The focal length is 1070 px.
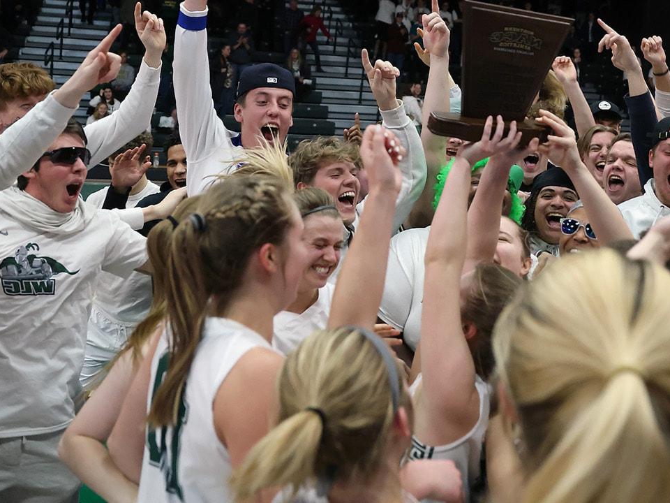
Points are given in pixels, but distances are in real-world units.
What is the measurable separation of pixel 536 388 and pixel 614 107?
5708 millimetres

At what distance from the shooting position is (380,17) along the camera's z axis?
65.9ft

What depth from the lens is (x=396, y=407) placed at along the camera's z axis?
1857mm

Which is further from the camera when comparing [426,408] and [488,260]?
[488,260]

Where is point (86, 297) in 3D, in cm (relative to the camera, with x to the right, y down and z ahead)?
(-89, 17, 398)

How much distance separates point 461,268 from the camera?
257cm

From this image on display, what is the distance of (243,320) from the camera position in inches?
86.7

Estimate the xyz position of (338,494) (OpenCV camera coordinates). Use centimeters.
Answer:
(1, 42, 185)

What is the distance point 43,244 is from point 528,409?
2.66m

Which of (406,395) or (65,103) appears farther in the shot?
(65,103)

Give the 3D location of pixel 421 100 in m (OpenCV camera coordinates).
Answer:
(1.32, -2.32, 16.37)

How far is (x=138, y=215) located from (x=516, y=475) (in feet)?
10.1

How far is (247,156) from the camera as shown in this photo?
3.76 meters

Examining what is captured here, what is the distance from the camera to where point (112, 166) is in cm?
583

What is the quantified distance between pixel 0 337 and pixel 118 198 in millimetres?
2443

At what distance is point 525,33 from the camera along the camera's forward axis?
2.93 metres

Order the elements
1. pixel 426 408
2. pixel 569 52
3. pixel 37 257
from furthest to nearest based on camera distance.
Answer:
pixel 569 52
pixel 37 257
pixel 426 408

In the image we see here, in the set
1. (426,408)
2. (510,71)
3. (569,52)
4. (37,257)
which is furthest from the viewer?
(569,52)

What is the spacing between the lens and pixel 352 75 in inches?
799

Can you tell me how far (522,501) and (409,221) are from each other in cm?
346

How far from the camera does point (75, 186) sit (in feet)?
12.9

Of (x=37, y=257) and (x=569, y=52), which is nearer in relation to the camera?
(x=37, y=257)

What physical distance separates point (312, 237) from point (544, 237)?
2.14 m
